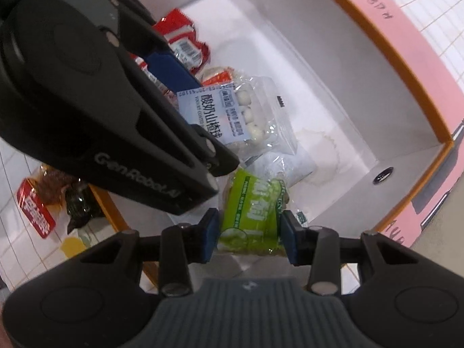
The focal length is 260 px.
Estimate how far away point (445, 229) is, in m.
0.255
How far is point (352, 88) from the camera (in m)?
0.217
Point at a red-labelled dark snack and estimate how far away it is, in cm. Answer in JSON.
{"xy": [44, 202], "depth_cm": 19.9}
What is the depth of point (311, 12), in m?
0.194
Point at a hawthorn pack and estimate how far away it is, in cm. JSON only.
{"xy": [234, 117], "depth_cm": 16.5}
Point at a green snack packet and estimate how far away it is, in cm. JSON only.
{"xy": [250, 216], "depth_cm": 13.1}
